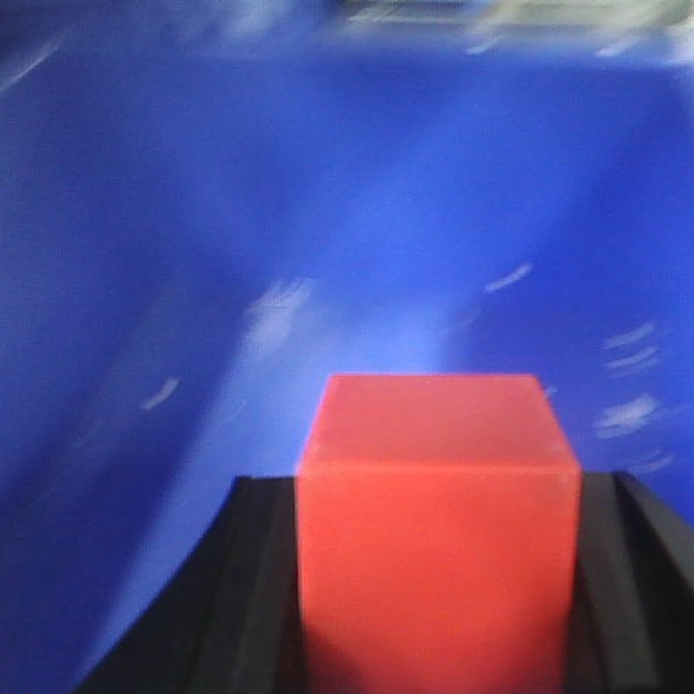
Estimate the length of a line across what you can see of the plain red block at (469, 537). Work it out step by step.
Physical span ≈ 3.3 cm
Edge pixels: (298, 537), (577, 537)
Span in pixels = 577 - 298 = 279 px
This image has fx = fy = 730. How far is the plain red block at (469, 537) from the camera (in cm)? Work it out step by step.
Depth = focal length × physical span / span in pixels = 730 × 3.3 / 279 = 8.6 cm
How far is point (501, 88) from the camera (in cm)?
37.7
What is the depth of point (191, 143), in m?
0.42
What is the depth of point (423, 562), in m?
0.09
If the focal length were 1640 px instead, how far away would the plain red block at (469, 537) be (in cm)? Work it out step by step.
Depth = focal length × physical span / span in pixels = 1640 × 3.3 / 279 = 19.4 cm
